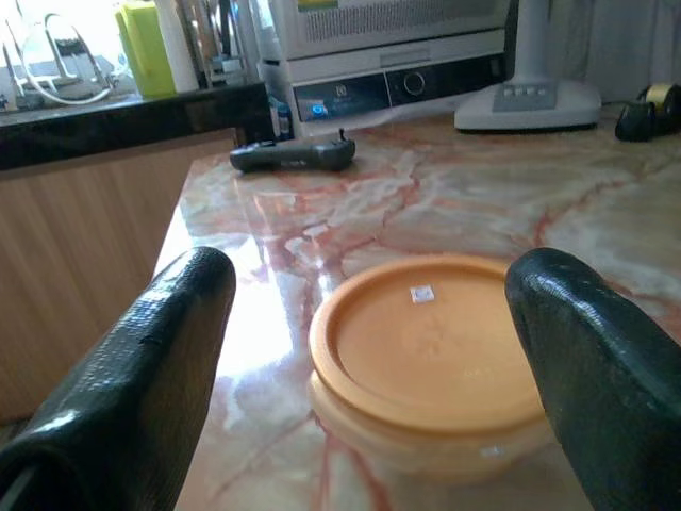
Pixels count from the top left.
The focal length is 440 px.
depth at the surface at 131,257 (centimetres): 110.7
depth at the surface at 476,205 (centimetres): 47.5
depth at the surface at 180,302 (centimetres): 7.7
